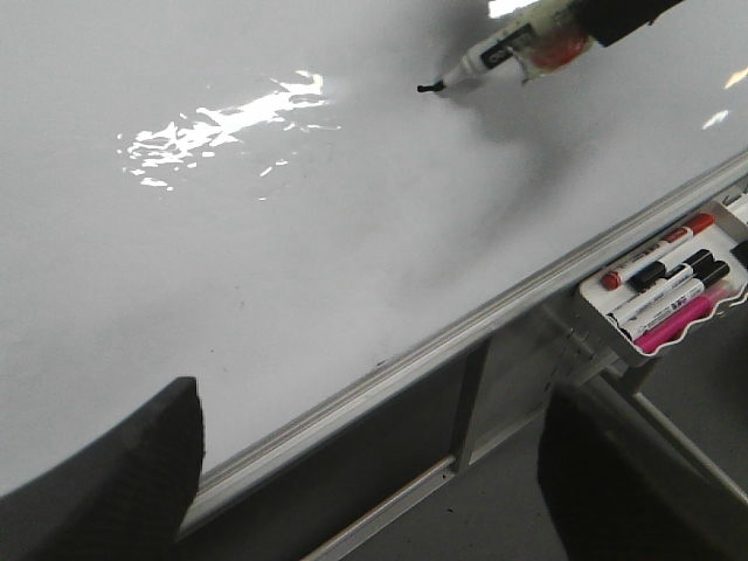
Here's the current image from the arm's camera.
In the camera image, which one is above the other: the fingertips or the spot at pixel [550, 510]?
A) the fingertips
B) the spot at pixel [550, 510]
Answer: A
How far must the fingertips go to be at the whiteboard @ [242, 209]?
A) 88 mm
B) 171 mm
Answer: B
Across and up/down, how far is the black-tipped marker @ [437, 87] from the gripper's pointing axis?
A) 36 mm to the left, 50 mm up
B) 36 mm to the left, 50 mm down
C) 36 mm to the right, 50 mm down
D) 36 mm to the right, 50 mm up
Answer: D
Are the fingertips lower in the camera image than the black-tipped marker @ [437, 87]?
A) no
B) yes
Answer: B
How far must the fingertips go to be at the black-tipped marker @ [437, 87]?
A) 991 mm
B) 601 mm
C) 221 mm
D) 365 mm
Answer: C
